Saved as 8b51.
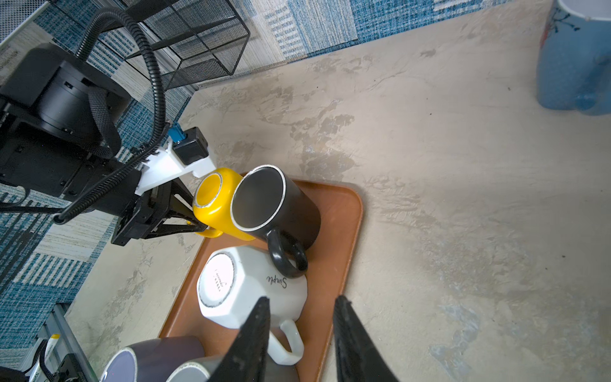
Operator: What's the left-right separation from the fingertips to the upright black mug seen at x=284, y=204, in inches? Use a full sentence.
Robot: To be in line with the upright black mug seen at x=284, y=204, the fingertips should slide 0.6 inches left.
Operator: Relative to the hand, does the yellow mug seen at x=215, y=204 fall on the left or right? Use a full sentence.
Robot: Measured against the claw, the yellow mug seen at x=215, y=204 lies left.
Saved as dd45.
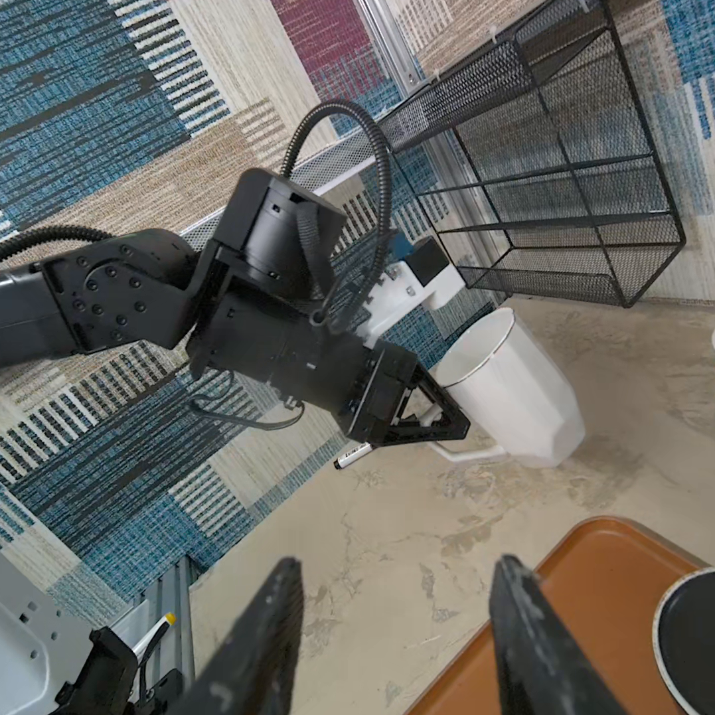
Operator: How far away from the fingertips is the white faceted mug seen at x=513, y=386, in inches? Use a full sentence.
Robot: The white faceted mug seen at x=513, y=386 lies roughly 9.9 inches from the fingertips.
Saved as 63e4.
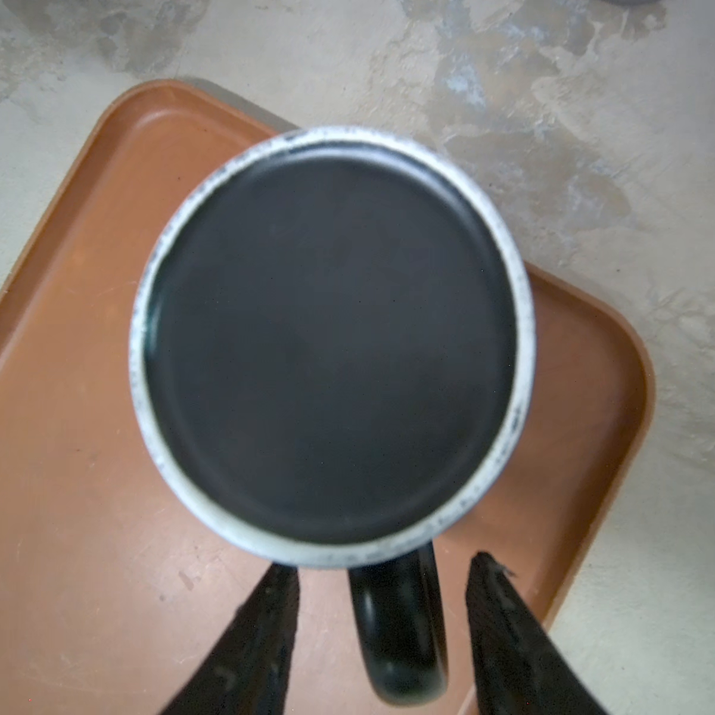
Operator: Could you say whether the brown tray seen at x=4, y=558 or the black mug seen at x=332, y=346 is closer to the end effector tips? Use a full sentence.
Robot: Measured against the brown tray seen at x=4, y=558 and the black mug seen at x=332, y=346, the gripper tips sit closer to the black mug.
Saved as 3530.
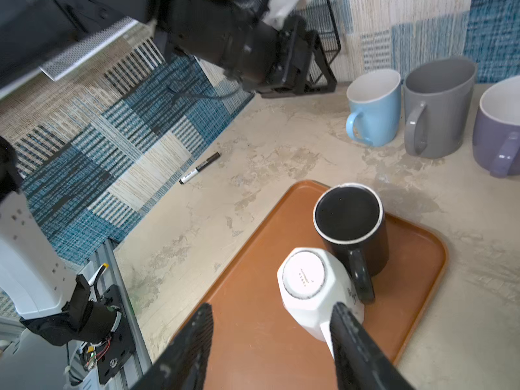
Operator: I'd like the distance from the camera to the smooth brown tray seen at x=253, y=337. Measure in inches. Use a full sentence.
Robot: The image puts the smooth brown tray seen at x=253, y=337 at a depth of 12.6 inches.
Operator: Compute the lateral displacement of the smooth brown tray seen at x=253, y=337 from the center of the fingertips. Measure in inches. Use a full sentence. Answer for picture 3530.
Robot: Measured sideways from the fingers, the position of the smooth brown tray seen at x=253, y=337 is 0.9 inches left.
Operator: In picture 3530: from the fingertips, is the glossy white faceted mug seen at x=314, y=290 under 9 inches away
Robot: Yes.
